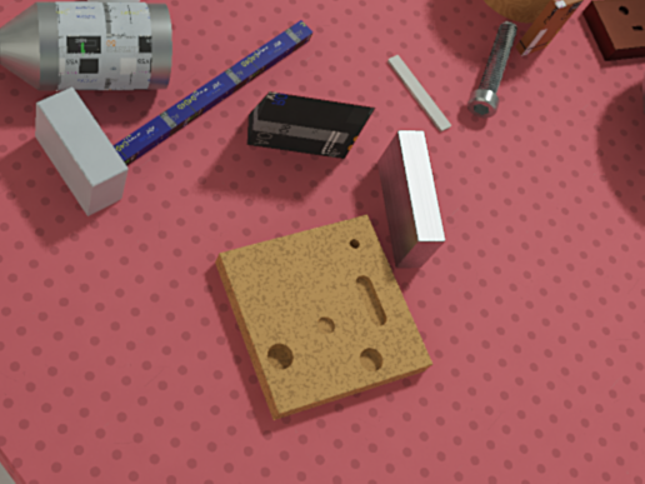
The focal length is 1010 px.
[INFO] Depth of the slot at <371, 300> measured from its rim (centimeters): 0.6 cm
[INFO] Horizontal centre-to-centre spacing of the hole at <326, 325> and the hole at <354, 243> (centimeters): 6.9 cm
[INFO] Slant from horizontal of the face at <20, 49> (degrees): 52°
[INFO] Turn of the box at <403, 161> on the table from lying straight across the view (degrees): 83°
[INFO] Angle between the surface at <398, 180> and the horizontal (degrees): 90°
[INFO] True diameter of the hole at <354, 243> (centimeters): 0.8 cm
